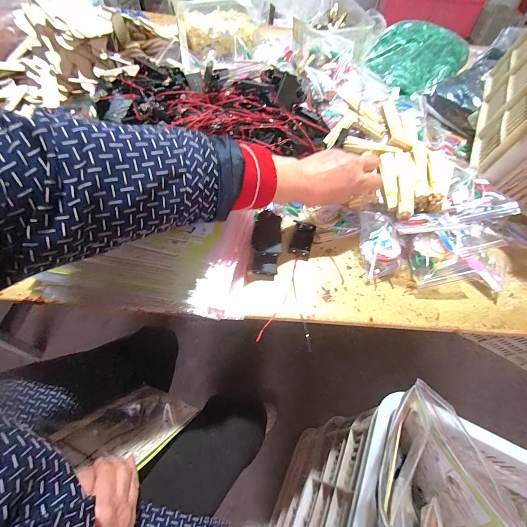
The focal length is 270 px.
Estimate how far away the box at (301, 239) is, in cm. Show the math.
Opposite edges: (306, 223), (296, 258)
True span ~ 5.7 cm
Span in pixels = sqrt((306 - 296)**2 + (258 - 223)**2) = 36 px
Distance = focal length * true span / span in pixels = 270 * 5.7 / 36 = 42.8 cm
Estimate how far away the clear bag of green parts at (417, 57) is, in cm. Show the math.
Opposite edges: (365, 58), (468, 57)
True span ~ 27.3 cm
Span in pixels = sqrt((468 - 365)**2 + (58 - 57)**2) = 103 px
Distance = focal length * true span / span in pixels = 270 * 27.3 / 103 = 71.6 cm
